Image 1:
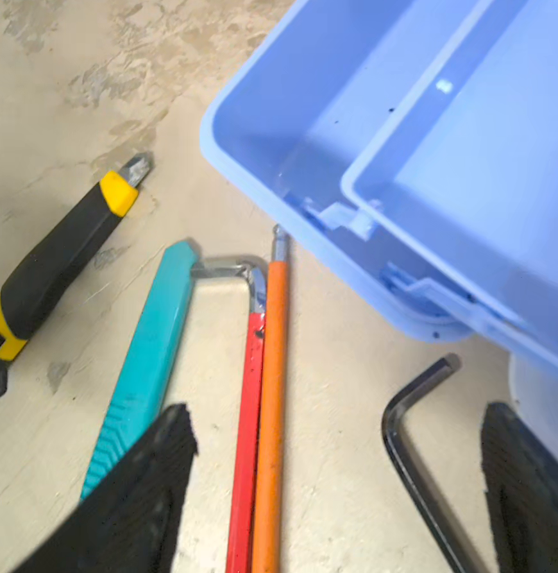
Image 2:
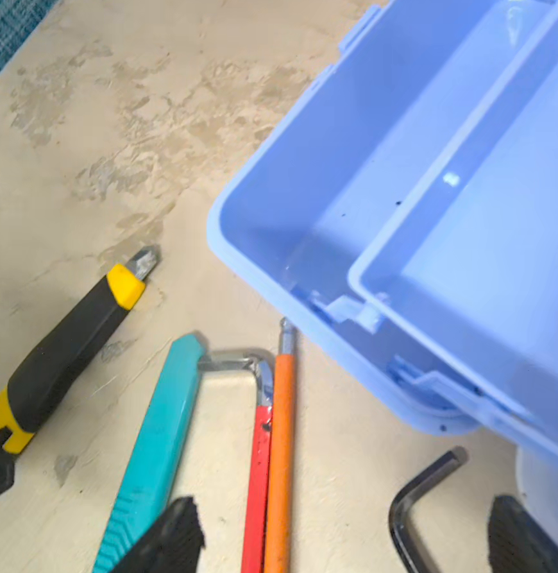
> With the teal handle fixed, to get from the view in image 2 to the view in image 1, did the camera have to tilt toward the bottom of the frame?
yes
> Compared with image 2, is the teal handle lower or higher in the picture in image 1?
higher
